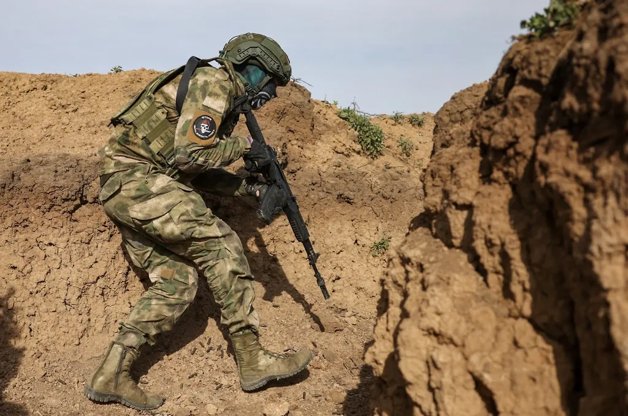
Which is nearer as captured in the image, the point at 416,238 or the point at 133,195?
the point at 416,238

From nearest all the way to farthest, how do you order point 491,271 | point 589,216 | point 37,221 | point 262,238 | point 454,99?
point 589,216
point 491,271
point 454,99
point 37,221
point 262,238

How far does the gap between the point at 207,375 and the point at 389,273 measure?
250 cm

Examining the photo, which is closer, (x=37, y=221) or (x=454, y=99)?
(x=454, y=99)

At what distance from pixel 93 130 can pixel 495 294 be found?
4.42 metres

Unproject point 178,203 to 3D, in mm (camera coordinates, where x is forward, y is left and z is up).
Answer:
(4113, 1030, 35)

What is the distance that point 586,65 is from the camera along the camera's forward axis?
202 cm

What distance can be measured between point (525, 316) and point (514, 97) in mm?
968

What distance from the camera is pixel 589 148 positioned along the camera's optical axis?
2016 millimetres

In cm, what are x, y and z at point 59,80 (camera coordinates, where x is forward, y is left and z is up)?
(609, 286, 144)

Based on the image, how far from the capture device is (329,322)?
213 inches

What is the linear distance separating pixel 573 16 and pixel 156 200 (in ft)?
9.85

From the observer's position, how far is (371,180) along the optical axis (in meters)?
6.20

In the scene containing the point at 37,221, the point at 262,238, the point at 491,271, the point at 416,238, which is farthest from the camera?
the point at 262,238

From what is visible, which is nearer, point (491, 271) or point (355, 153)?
point (491, 271)

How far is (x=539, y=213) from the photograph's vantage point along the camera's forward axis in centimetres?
230

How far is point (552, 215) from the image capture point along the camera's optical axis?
2.25 meters

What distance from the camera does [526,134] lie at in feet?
7.82

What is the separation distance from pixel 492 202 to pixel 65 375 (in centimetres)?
369

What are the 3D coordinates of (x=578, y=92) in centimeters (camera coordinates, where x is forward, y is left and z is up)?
(207, -101, 44)

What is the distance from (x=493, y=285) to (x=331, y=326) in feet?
10.2

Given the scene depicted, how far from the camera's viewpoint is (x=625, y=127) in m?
1.83

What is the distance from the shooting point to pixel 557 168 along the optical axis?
212cm
